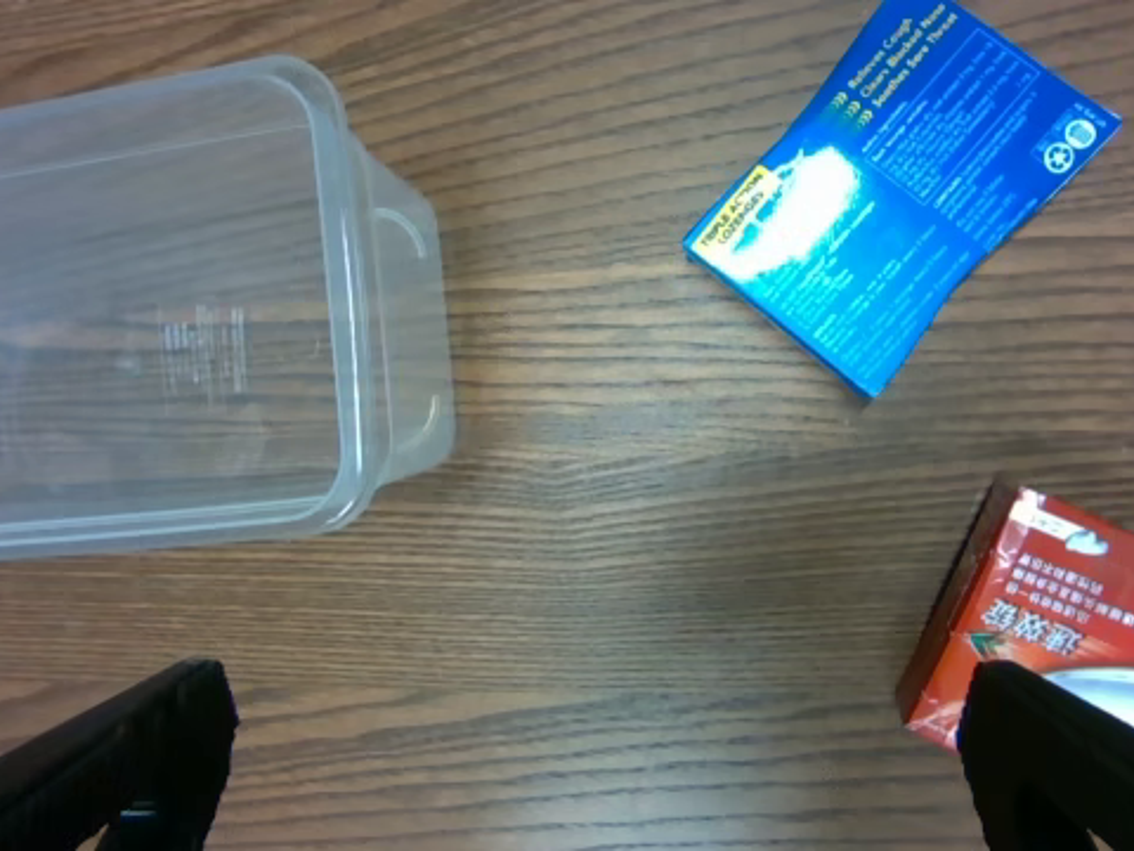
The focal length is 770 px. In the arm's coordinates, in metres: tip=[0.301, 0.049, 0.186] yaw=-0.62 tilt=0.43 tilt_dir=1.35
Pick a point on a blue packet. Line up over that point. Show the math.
Blue packet: at (941, 138)
Going straight down, the gripper lands at: (682, 500)
Gap right in the image ≈ 0.082 m
Gap up in the image ≈ 0.120 m
Image right, in the arm's axes = (cos(yaw), sin(yaw)) = (cos(-0.62), sin(-0.62)) = (0.814, -0.581)
Image up, in the arm's axes = (-sin(yaw), cos(yaw)) = (0.581, 0.814)
Move = gap right × image right + gap up × image up = 0.082 × (0.814, -0.581) + 0.120 × (0.581, 0.814) = (0.136, 0.050) m
Goal = tip + move = (0.301, 0.049) + (0.136, 0.050) = (0.437, 0.099) m
Length of the move = √(0.136² + 0.050²) = 0.145 m
Lined up before the move (within 0.02 m)? 0.145 ≥ 0.02, so no
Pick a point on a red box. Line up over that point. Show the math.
Red box: at (1073, 599)
Going straight down, the gripper lands at: (682, 500)
Gap right in the image ≈ 0.120 m
Gap up in the image ≈ -0.022 m
Image right, in the arm's axes = (cos(yaw), sin(yaw)) = (cos(-0.62), sin(-0.62)) = (0.814, -0.581)
Image up, in the arm's axes = (-sin(yaw), cos(yaw)) = (0.581, 0.814)
Move = gap right × image right + gap up × image up = 0.120 × (0.814, -0.581) + (-0.022) × (0.581, 0.814) = (0.085, -0.088) m
Goal = tip + move = (0.301, 0.049) + (0.085, -0.088) = (0.386, -0.039) m
Length of the move = √(0.085² + (-0.088)²) = 0.122 m
Lined up before the move (within 0.02 m)? 0.122 ≥ 0.02, so no
